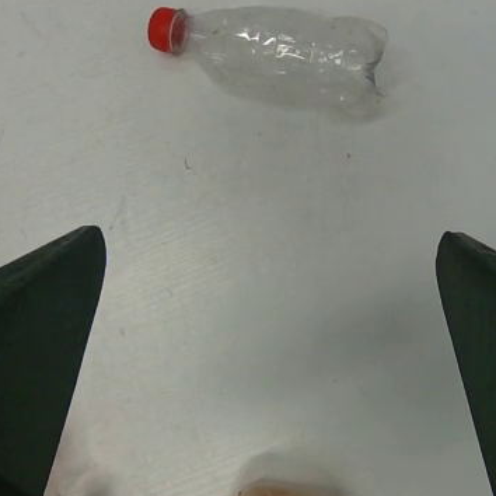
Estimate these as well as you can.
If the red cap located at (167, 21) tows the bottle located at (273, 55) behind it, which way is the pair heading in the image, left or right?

left

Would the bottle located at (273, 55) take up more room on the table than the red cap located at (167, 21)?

yes

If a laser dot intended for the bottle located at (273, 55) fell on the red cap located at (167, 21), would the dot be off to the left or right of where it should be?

left

